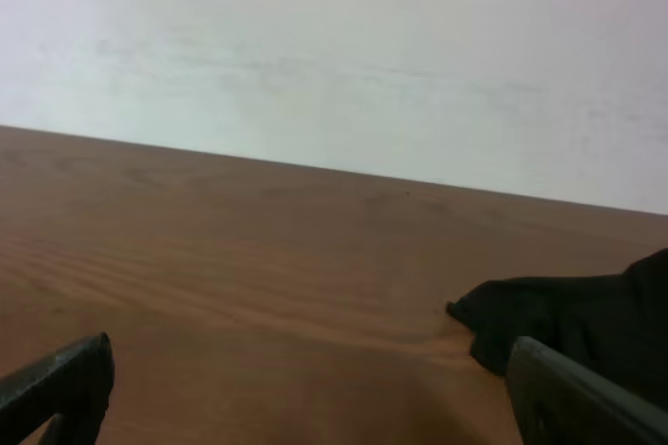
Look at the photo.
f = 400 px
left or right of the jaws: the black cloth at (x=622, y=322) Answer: Right
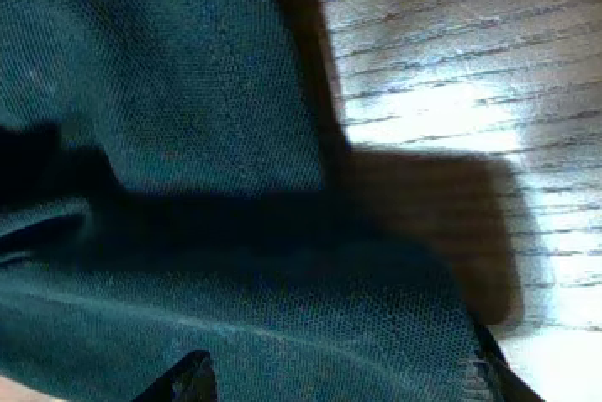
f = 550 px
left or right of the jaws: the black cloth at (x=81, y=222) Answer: Left
